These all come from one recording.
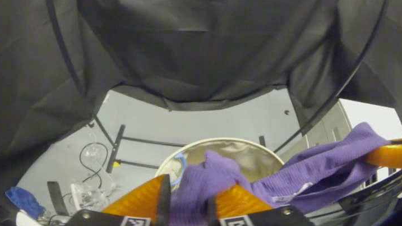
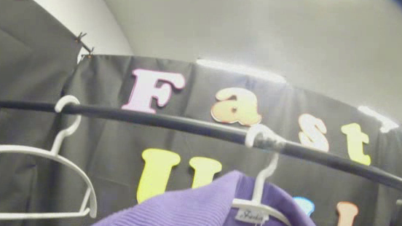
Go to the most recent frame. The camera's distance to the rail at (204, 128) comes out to 28 centimetres.
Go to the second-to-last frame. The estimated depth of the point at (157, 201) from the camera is 9 centimetres.
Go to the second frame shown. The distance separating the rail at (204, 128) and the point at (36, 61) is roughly 110 centimetres.
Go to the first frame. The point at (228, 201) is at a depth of 10 centimetres.
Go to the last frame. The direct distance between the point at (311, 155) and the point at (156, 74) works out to 106 centimetres.
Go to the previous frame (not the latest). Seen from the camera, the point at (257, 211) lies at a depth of 8 centimetres.
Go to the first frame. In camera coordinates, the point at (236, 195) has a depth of 10 centimetres.
